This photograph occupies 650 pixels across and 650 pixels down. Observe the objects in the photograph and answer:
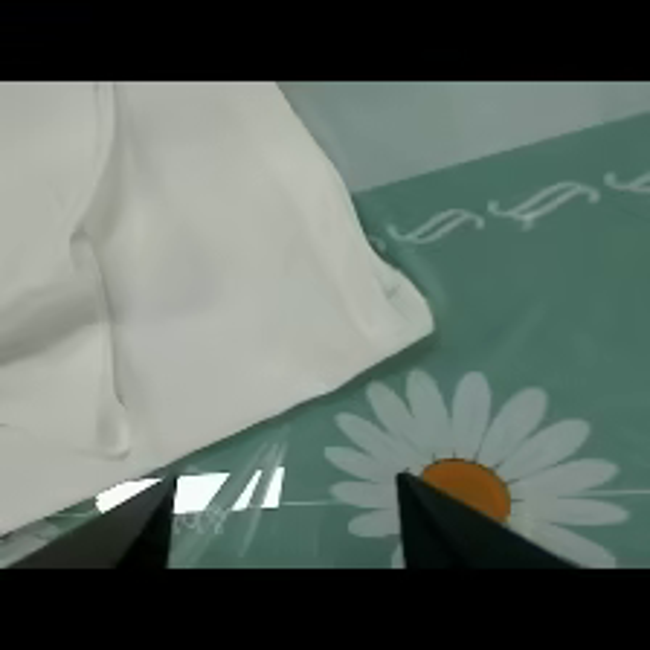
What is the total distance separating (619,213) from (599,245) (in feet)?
0.037

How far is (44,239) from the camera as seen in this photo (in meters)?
0.298

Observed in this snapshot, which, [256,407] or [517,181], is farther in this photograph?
[256,407]

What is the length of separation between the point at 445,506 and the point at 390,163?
0.121 metres

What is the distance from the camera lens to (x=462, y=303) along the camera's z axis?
240 millimetres

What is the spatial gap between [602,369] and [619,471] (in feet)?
0.140

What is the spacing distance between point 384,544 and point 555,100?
19.8cm

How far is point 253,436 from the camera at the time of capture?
12.13 inches

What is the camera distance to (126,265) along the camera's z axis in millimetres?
287

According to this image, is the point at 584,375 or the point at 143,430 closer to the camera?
the point at 584,375

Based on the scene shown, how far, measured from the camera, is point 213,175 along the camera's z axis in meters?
0.254

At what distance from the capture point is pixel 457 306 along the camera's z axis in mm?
242

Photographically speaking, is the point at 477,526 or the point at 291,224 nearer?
the point at 477,526

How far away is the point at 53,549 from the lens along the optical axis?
14.0 cm

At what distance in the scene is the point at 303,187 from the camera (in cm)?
24.3

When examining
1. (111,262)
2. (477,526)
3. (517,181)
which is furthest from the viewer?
(111,262)

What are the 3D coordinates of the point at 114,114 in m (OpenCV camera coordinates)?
(-0.064, -0.095, 0.256)

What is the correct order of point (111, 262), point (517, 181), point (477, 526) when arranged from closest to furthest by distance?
point (477, 526), point (517, 181), point (111, 262)

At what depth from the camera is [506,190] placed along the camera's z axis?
21.8 centimetres

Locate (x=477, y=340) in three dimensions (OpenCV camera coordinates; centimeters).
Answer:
(7.2, -0.8, 24.5)

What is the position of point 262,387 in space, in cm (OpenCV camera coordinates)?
(-0.8, 1.1, 28.9)

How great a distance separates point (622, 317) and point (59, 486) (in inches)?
11.59

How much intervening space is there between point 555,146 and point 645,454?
115 mm
